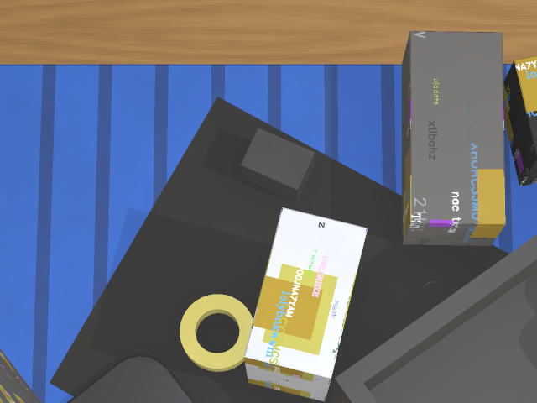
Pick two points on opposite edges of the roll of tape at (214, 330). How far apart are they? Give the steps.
Real size ≈ 5.5 cm
Opposite edges: (206, 370), (222, 295)
Size in pixels = √((222 − 206)² + (370 − 295)²) = 77 px
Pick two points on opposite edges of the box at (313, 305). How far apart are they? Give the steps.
Real size ≈ 5.6 cm
Opposite edges: (260, 293), (346, 314)
Size in pixels = √((346 − 260)² + (314 − 293)²) = 89 px
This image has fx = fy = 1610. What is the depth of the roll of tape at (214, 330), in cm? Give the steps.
Distance = focal length × real size / size in pixels = 1610 × 5.5 / 77 = 115.0 cm
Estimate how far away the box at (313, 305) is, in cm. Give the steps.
Distance = focal length × real size / size in pixels = 1610 × 5.6 / 89 = 101.3 cm
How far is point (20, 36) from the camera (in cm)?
213.1
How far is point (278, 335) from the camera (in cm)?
102.8
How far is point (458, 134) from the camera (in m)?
1.131
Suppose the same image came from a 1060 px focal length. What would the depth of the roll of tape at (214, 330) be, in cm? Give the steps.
Distance = focal length × real size / size in pixels = 1060 × 5.5 / 77 = 75.7 cm
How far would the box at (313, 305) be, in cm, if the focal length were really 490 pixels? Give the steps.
Distance = focal length × real size / size in pixels = 490 × 5.6 / 89 = 30.8 cm
